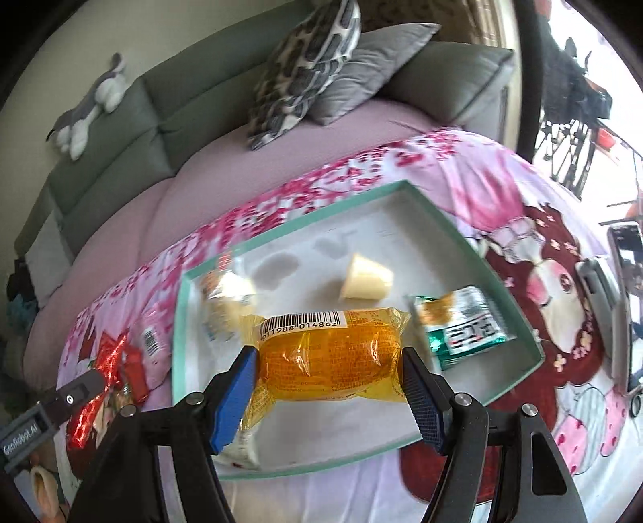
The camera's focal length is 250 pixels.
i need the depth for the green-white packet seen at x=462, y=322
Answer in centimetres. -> roughly 15.2cm
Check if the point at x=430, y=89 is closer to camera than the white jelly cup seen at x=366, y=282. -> no
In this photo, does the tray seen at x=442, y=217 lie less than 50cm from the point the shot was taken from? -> yes
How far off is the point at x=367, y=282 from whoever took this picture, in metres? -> roughly 0.194m
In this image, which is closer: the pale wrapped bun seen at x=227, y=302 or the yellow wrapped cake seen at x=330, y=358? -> the yellow wrapped cake
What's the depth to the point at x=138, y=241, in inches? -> roughly 20.6in
